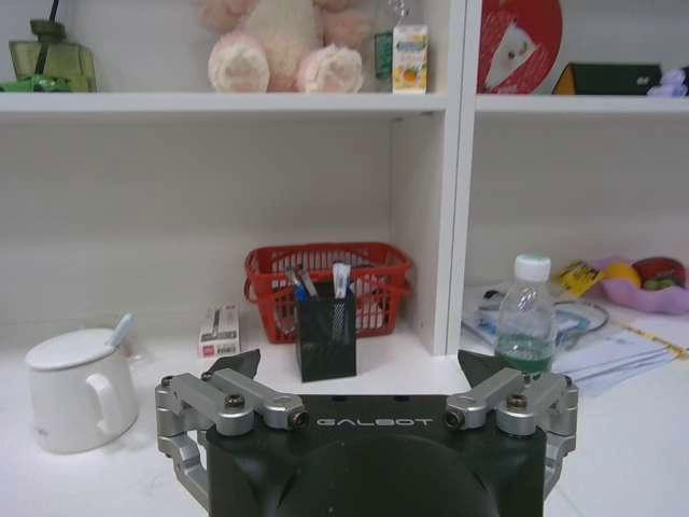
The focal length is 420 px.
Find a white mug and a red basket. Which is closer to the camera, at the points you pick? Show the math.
White mug: pixel (79, 388), depth ≈ 39.6 cm
Red basket: pixel (325, 282), depth ≈ 58.4 cm
Compare the depths: 39.6 < 58.4
Closer: white mug
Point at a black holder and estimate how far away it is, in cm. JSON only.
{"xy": [325, 335], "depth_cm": 51.6}
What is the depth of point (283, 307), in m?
0.602
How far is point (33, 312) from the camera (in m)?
0.714
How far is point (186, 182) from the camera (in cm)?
70.0
